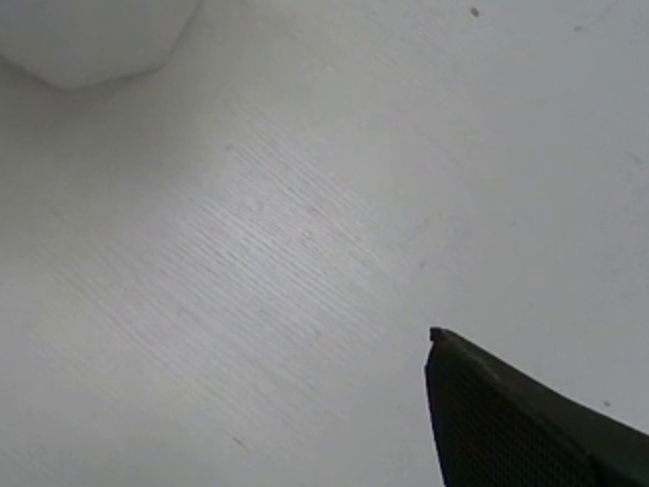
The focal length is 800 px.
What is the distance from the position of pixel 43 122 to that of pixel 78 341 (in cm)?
13.8

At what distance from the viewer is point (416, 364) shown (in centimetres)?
49.6

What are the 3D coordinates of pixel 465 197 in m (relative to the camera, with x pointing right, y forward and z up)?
(0.089, 0.527, 0.029)

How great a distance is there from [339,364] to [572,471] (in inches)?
15.66

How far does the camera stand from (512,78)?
553 millimetres

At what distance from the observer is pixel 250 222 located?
0.492 meters

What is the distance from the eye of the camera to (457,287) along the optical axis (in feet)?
1.682

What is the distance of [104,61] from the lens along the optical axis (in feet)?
1.514

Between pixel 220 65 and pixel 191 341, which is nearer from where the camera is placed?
pixel 191 341

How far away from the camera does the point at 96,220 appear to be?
1.546 ft

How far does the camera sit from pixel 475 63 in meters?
0.549

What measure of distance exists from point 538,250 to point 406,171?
3.89 inches

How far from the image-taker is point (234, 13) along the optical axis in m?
0.519

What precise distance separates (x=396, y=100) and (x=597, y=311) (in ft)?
0.611

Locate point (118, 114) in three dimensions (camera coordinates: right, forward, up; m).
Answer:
(-0.129, 0.488, 0.081)

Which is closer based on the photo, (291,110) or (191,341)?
(191,341)

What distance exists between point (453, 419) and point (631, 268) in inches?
17.44

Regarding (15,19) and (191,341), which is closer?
(15,19)

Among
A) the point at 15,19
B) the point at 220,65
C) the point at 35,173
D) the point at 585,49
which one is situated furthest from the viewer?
the point at 585,49

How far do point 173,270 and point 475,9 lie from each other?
0.274 meters

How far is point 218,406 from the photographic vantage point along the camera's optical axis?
464mm

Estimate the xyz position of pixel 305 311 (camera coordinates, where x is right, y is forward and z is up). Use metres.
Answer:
(-0.013, 0.488, -0.041)

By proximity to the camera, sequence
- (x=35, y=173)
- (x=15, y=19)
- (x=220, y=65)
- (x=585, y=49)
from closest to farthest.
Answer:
(x=15, y=19)
(x=35, y=173)
(x=220, y=65)
(x=585, y=49)
